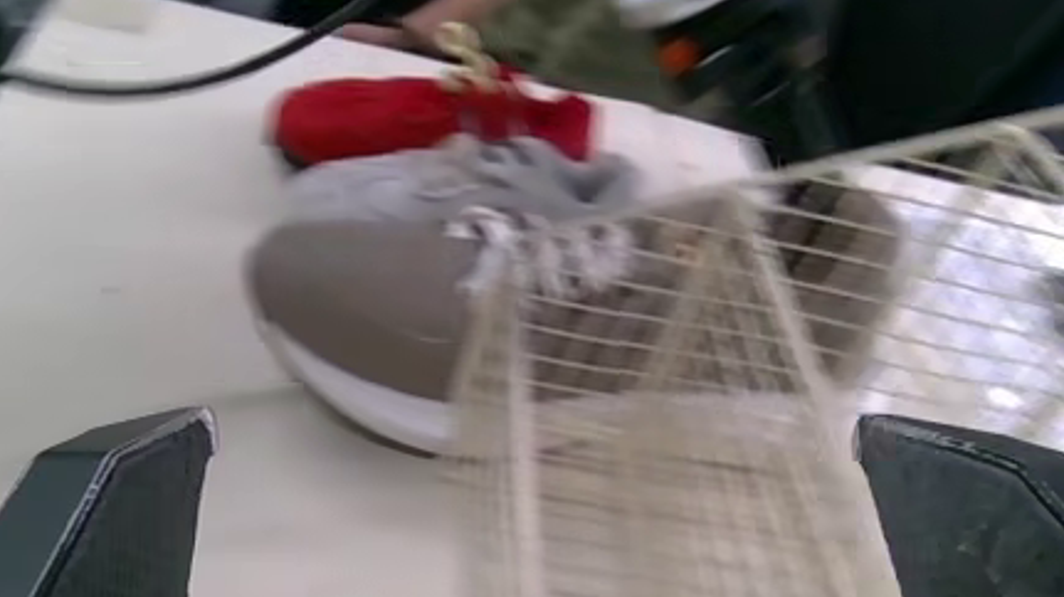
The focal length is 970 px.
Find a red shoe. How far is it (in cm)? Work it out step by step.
Position in the image: (332, 119)
Opposite edges: (274, 123), (590, 114)
Apparent span = sqrt((590 - 274)**2 + (123 - 114)**2) = 316 px
Actual span ~ 15.9 cm
Depth = focal length * actual span / apparent span = 970 * 15.9 / 316 = 48.8 cm
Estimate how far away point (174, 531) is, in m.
0.088
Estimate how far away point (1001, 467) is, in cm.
7.7
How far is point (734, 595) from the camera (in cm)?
33.9
